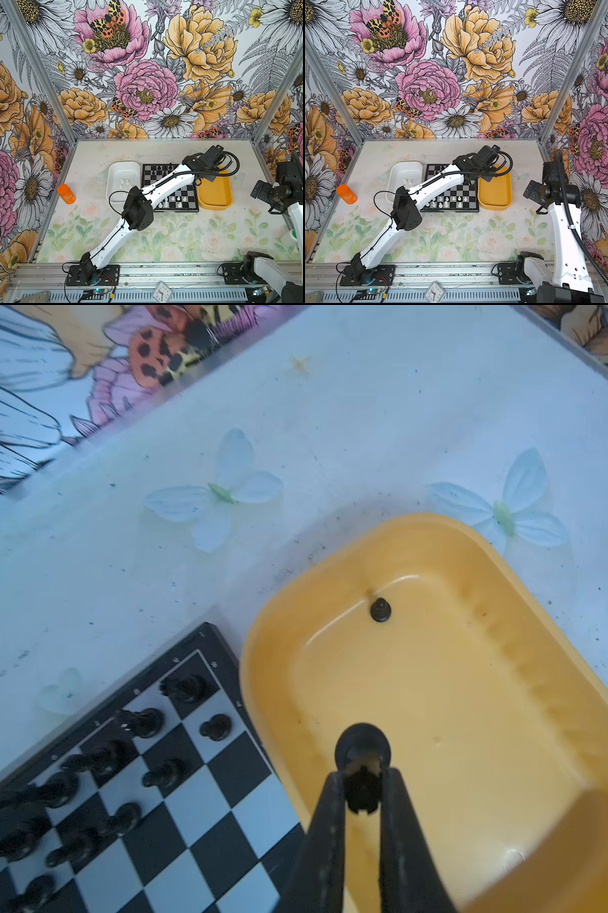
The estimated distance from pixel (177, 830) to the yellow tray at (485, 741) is 204 mm.
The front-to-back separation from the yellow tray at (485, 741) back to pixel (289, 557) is 71 mm.
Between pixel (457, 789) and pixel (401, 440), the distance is 264 mm.
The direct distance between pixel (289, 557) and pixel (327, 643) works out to 76 mm.
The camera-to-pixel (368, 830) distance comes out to 220 mm.
